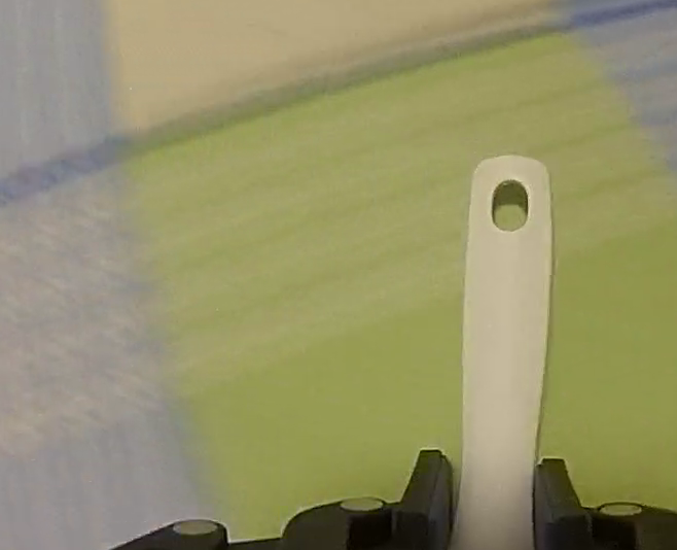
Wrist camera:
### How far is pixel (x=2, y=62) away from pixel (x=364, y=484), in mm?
181 millimeters.

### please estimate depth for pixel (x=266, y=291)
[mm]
194 millimeters.

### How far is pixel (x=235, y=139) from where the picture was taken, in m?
0.216 meters.

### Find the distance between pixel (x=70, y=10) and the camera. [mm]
244 millimeters.

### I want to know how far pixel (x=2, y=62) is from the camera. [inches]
9.3 inches.

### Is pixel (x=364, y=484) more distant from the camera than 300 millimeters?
No.

